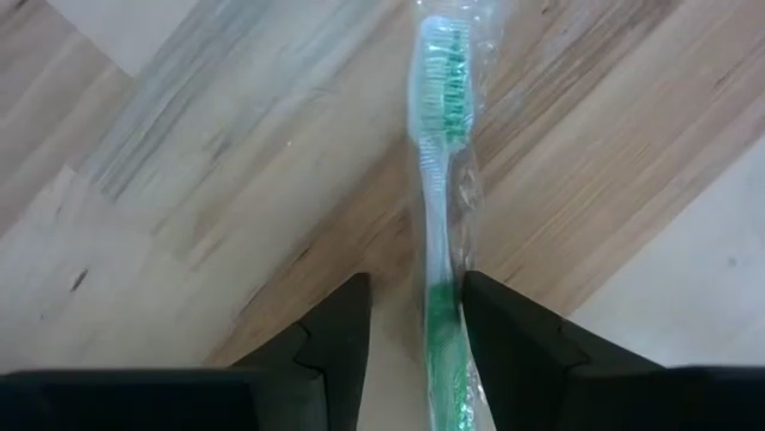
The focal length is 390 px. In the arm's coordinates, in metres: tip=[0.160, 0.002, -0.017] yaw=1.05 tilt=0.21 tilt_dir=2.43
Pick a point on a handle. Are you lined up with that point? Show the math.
Handle: at (445, 314)
Spot straight below the gripper: (420, 286)
Offset right in the picture ≈ 0.008 m
Offset up in the picture ≈ -0.007 m
Picture right, in the arm's axes = (cos(yaw), sin(yaw)) = (cos(1.05), sin(1.05)) = (0.498, 0.867)
Picture up, in the arm's axes = (-sin(yaw), cos(yaw)) = (-0.867, 0.498)
Move = offset right · picture right + offset up · picture up = 0.008 · (0.498, 0.867) + (-0.007) · (-0.867, 0.498) = (0.010, 0.003) m
Target = tip + move = (0.160, 0.002) + (0.010, 0.003) = (0.170, 0.005) m
Length of the move = √(0.010² + 0.003²) = 0.010 m
Lined up (within 0.02 m)? 0.010 < 0.02, so yes
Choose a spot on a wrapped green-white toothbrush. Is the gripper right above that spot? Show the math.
Wrapped green-white toothbrush: at (441, 180)
Spot straight below the gripper: (420, 286)
Offset right in the picture ≈ 0.005 m
Offset up in the picture ≈ 0.031 m
Picture right, in the arm's axes = (cos(yaw), sin(yaw)) = (cos(1.05), sin(1.05)) = (0.498, 0.867)
Picture up, in the arm's axes = (-sin(yaw), cos(yaw)) = (-0.867, 0.498)
Move = offset right · picture right + offset up · picture up = 0.005 · (0.498, 0.867) + 0.031 · (-0.867, 0.498) = (-0.024, 0.020) m
Target = tip + move = (0.160, 0.002) + (-0.024, 0.020) = (0.136, 0.022) m
Length of the move = √((-0.024)² + 0.020²) = 0.031 m
Lined up (within 0.02 m)? 0.031 ≥ 0.02, so no
